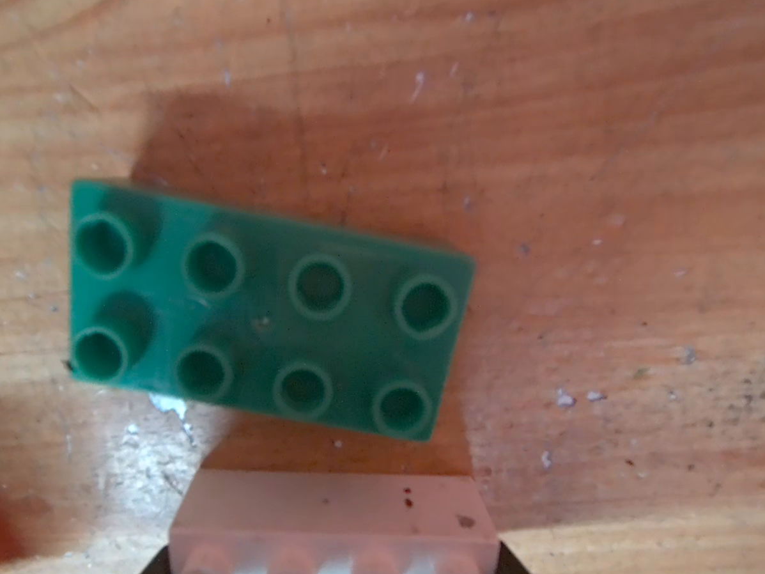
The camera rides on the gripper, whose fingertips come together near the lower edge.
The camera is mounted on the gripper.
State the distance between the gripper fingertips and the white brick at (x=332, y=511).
Around 1.6 centimeters, I'd say.
